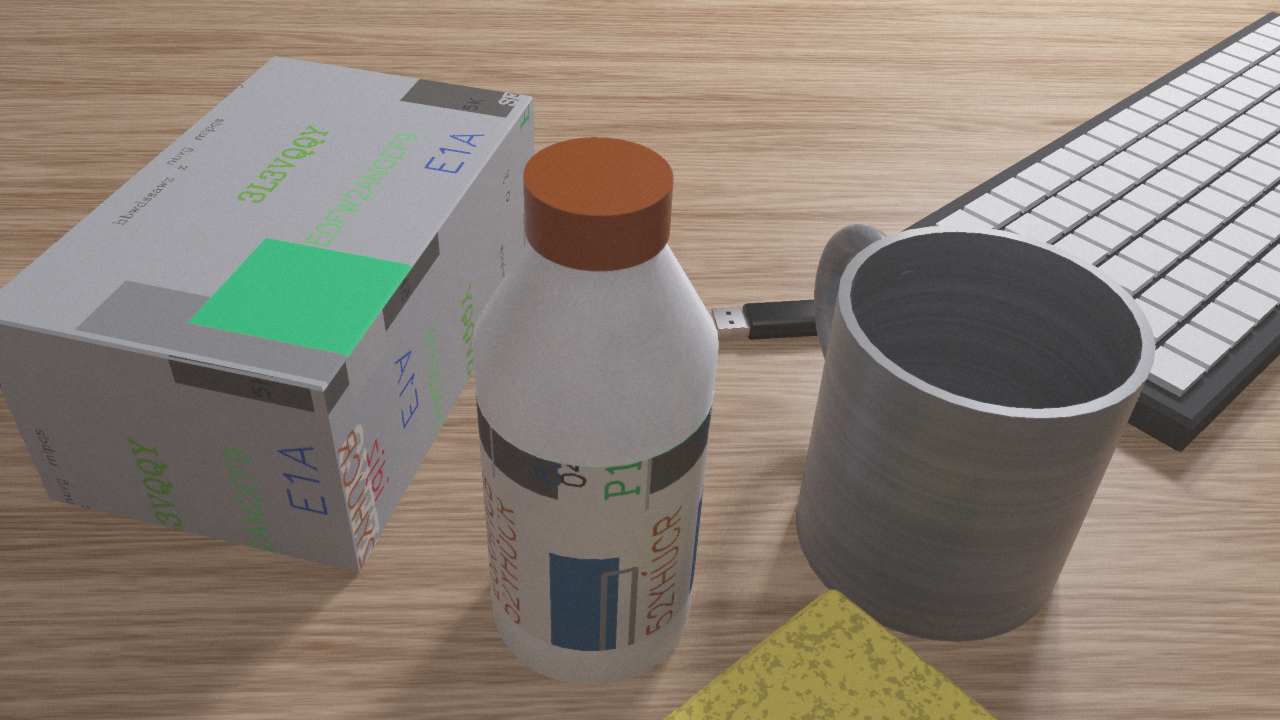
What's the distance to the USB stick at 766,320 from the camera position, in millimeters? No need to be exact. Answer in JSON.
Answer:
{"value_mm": 396}
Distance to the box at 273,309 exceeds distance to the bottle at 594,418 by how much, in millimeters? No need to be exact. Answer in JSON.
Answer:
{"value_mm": 63}
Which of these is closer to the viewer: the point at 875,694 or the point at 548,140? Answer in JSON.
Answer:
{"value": "point at 875,694"}
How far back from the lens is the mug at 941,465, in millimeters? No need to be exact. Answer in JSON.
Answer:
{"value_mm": 265}
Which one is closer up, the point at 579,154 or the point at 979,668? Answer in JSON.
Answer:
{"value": "point at 579,154"}
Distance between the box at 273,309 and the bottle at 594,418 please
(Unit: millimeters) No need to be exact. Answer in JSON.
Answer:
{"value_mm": 110}
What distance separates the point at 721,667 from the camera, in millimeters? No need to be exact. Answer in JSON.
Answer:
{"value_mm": 295}
